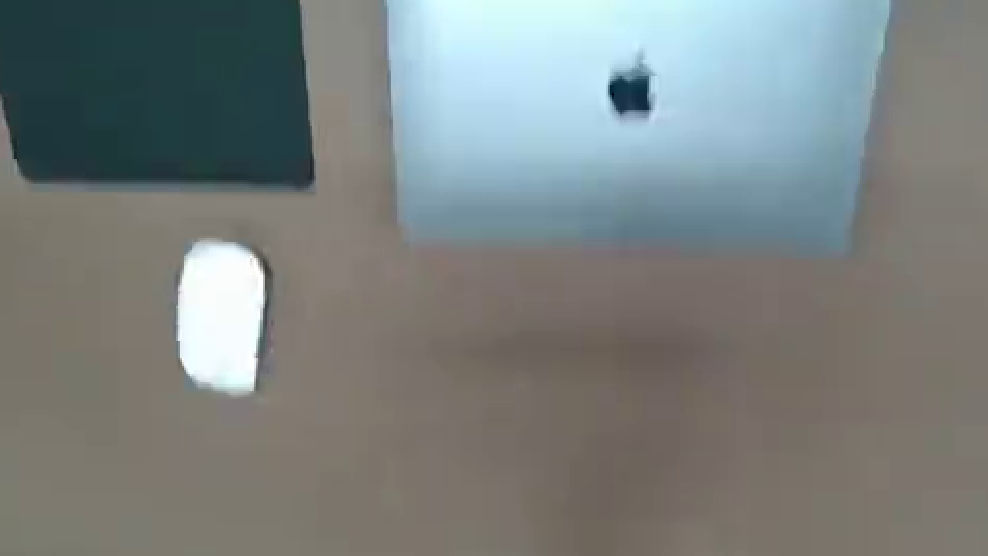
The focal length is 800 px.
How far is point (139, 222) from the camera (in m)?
0.56
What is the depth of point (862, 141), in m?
0.51
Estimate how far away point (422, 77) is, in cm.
50.6
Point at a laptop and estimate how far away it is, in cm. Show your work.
Pixel: (633, 63)
Opposite edges: (390, 54), (878, 72)
Apparent size = √((878 - 390)² + (72 - 54)²) = 488 px
Actual size ≈ 30.3 cm
Distance = focal length × actual size / apparent size = 800 × 30.3 / 488 = 49.7 cm
